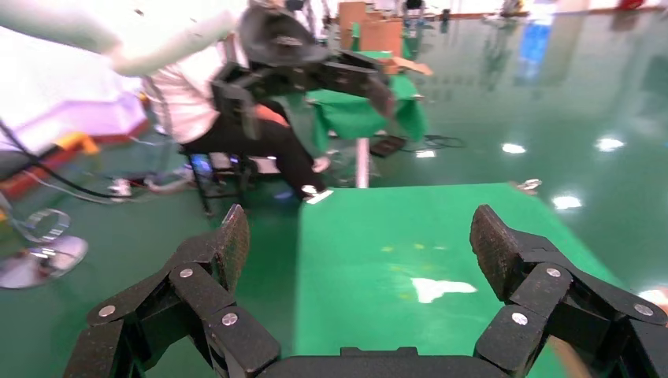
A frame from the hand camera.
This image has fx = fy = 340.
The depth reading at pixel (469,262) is 642 mm.
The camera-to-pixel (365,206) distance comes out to 784 mm.
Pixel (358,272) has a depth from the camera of 629 mm.
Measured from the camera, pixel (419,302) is 571 mm away.
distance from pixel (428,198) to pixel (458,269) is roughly 215 mm
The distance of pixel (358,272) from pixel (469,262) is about 209 mm.
